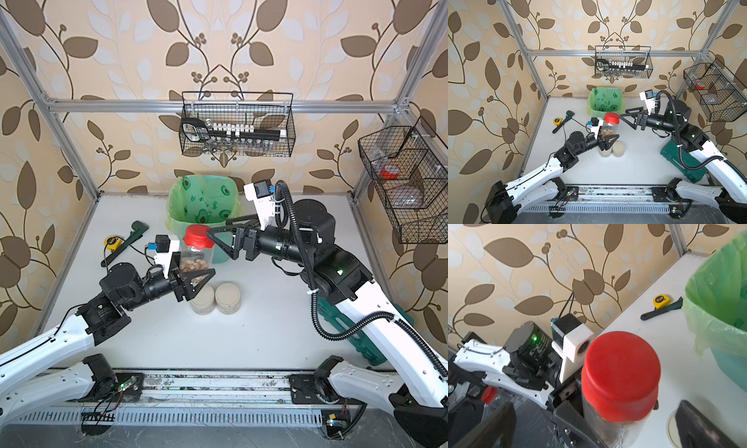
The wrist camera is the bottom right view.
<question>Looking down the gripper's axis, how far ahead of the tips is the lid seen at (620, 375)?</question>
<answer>3.6 cm</answer>
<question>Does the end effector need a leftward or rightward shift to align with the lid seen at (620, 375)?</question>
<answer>right</answer>
